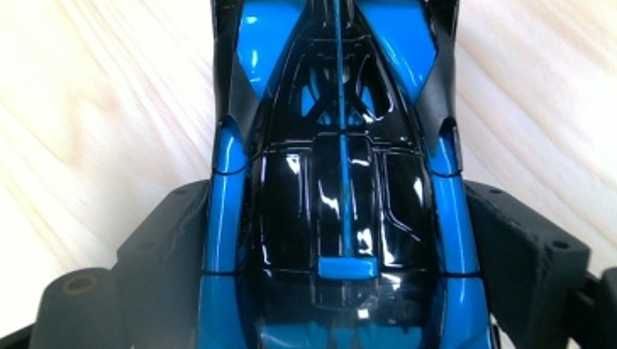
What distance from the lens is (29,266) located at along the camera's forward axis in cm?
11.1

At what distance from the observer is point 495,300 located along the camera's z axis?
7.4cm

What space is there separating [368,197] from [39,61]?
132mm

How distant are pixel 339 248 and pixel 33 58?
0.441 feet

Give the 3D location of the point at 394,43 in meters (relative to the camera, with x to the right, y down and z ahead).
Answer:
(0.020, -0.030, 0.086)

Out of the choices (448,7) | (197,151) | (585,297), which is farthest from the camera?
(197,151)

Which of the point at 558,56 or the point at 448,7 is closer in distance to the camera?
the point at 448,7

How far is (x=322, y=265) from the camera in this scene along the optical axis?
0.242 ft

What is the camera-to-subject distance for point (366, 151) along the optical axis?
0.080 metres

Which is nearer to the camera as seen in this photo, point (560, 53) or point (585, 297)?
point (585, 297)

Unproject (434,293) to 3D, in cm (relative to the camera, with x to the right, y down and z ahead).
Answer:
(2.5, 2.4, 7.4)

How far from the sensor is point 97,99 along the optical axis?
0.128 metres

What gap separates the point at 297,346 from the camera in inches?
2.82

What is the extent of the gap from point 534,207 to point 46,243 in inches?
6.10

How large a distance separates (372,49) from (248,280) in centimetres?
5.8

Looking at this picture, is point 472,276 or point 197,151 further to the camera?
point 197,151

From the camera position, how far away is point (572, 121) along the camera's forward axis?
4.98 inches

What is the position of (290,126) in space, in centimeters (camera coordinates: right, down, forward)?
(-0.4, -1.1, 8.3)

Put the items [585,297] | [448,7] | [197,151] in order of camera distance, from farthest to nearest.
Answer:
1. [197,151]
2. [448,7]
3. [585,297]

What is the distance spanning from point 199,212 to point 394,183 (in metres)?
0.042

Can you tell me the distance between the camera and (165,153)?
122 millimetres

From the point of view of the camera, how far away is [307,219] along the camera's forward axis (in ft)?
0.251

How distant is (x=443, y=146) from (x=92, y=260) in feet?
0.348
